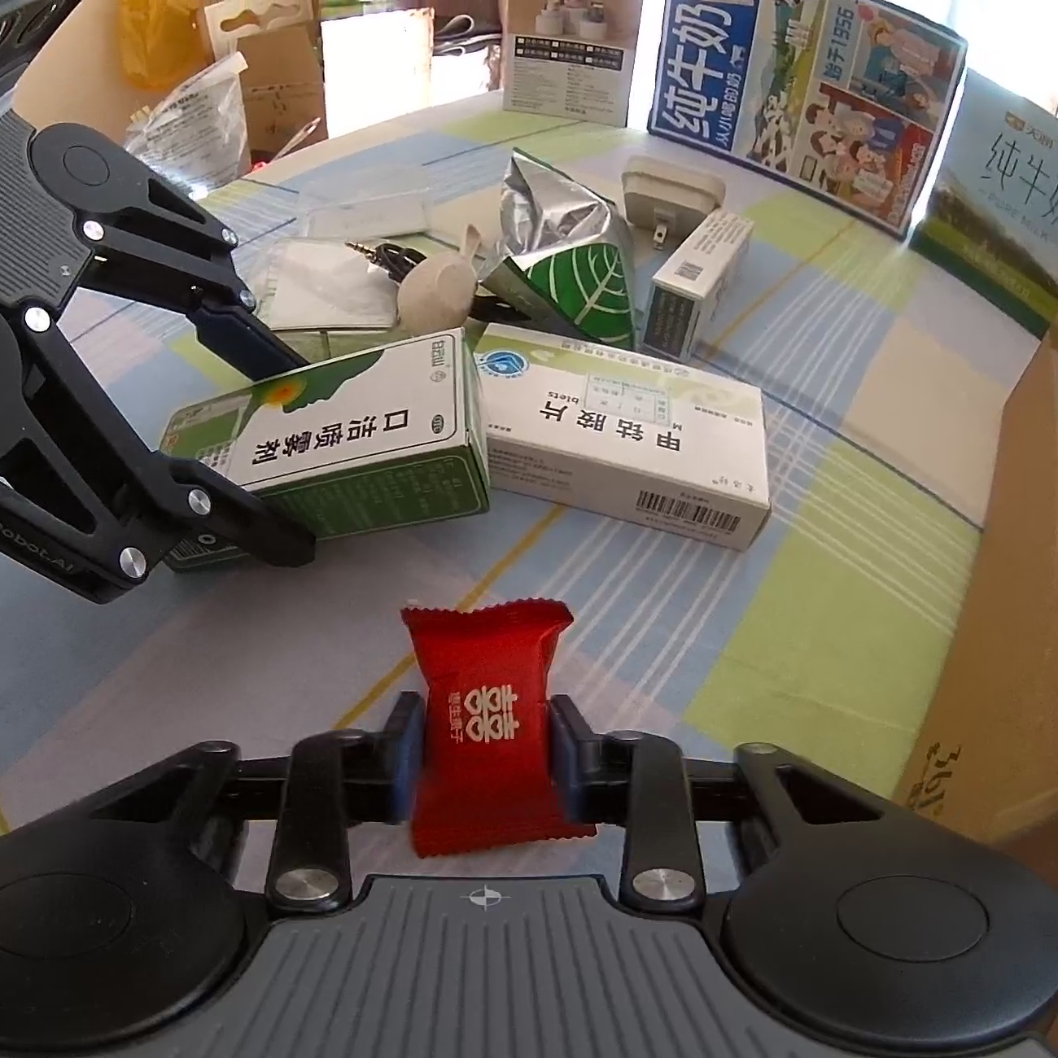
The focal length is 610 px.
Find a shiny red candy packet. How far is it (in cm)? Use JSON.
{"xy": [483, 788], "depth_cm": 12.6}
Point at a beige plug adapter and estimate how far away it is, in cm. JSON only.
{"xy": [669, 200], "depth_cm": 30.3}
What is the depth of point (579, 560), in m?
0.206
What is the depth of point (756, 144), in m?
0.432
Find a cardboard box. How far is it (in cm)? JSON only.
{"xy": [637, 439], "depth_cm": 20.6}
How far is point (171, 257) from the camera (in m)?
0.149
